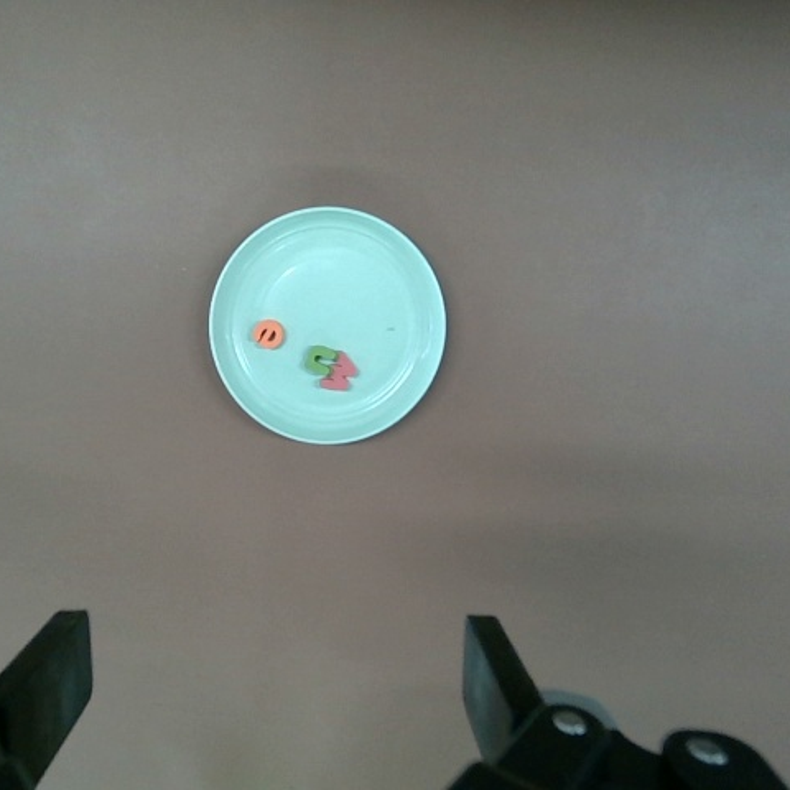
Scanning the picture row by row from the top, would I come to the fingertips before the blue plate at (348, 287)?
No.
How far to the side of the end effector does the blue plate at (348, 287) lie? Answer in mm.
34 mm right.
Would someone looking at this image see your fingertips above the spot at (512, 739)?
Yes.
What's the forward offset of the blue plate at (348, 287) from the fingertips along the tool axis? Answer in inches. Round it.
The blue plate at (348, 287) is 16 in ahead.
